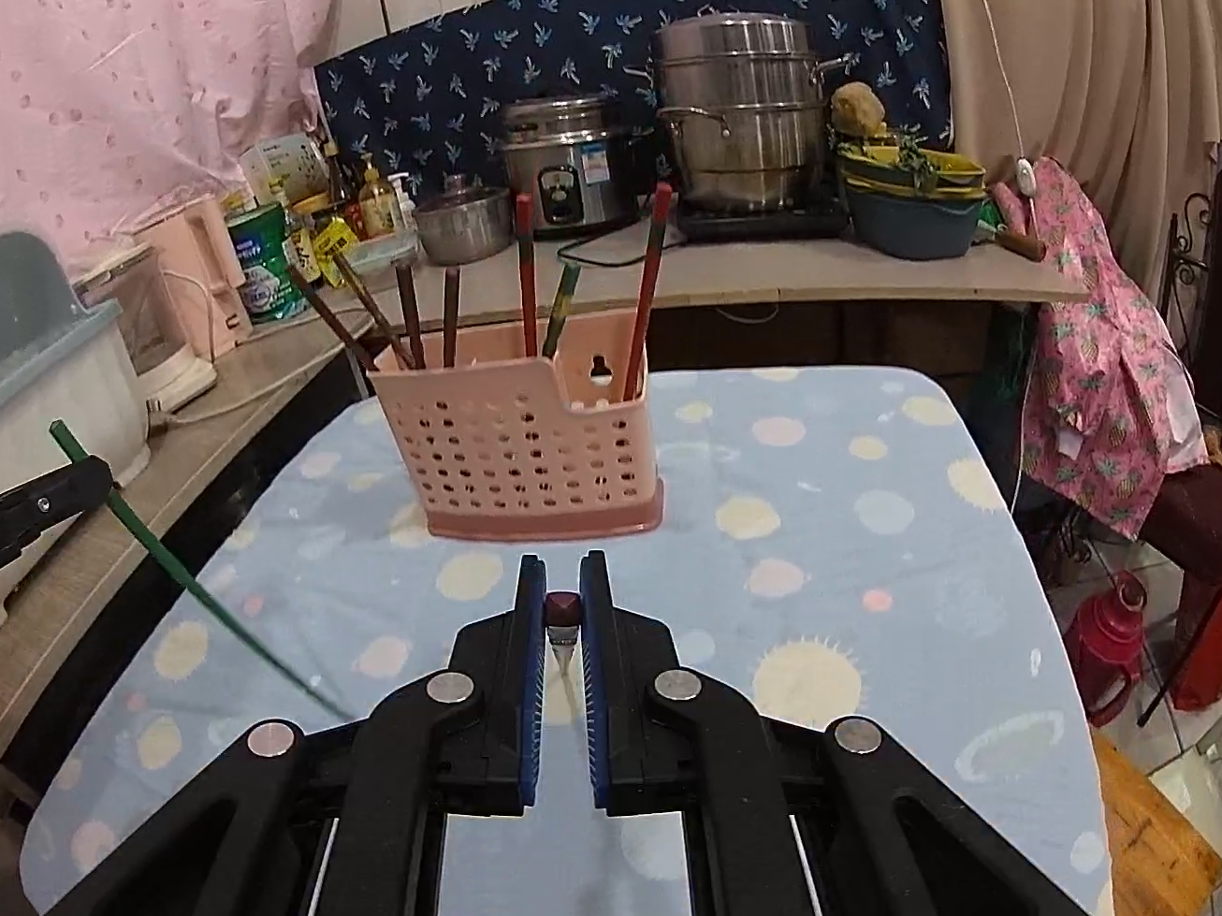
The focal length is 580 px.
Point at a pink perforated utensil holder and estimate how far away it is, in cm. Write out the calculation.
Pixel: (512, 450)
Endpoints: (502, 323), (529, 540)
Apparent size = sqrt((529 - 502)**2 + (540 - 323)**2) = 219 px
Actual size ~ 16.1 cm
Depth = focal length * actual size / apparent size = 580 * 16.1 / 219 = 42.6 cm
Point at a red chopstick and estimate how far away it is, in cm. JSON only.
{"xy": [662, 189], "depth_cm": 26.9}
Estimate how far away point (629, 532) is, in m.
0.415
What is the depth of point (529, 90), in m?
1.120
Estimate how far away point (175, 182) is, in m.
0.813
